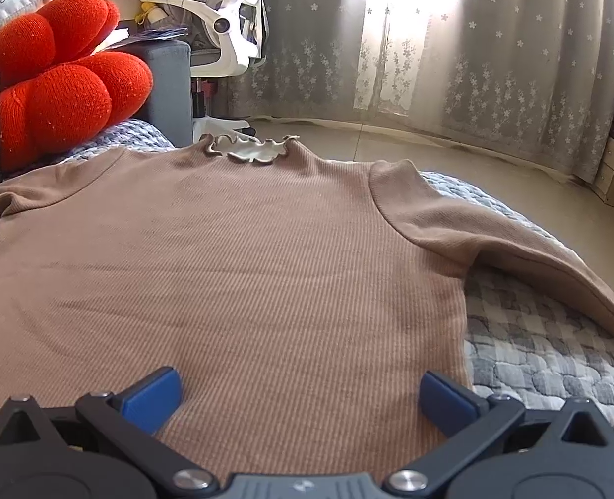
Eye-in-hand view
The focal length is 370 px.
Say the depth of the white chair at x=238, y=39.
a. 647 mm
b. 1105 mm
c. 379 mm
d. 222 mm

b.

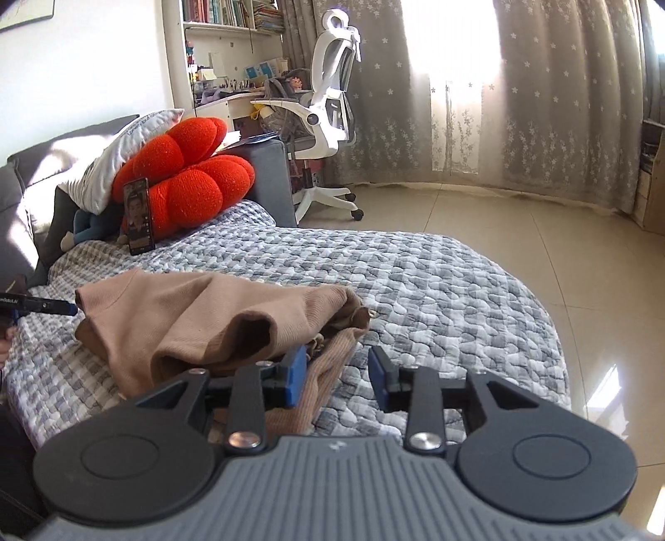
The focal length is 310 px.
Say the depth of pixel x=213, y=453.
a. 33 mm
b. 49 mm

b.

